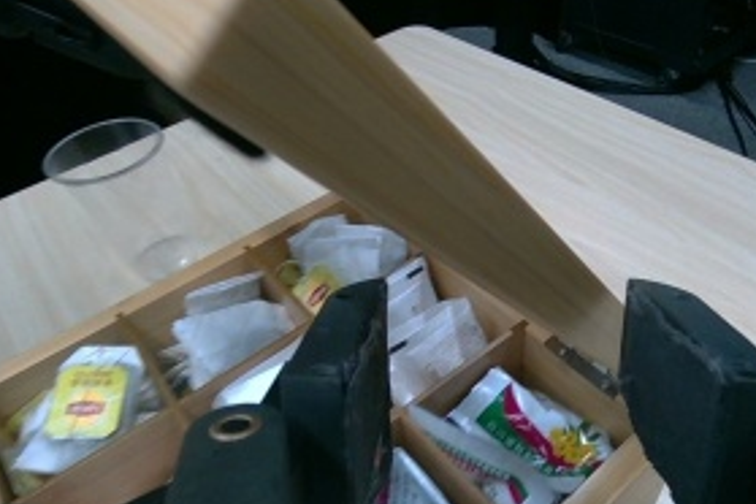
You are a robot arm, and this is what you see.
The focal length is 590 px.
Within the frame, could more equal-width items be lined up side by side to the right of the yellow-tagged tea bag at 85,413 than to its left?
yes
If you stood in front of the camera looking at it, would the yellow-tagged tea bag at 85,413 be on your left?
no
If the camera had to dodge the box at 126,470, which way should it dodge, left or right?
right
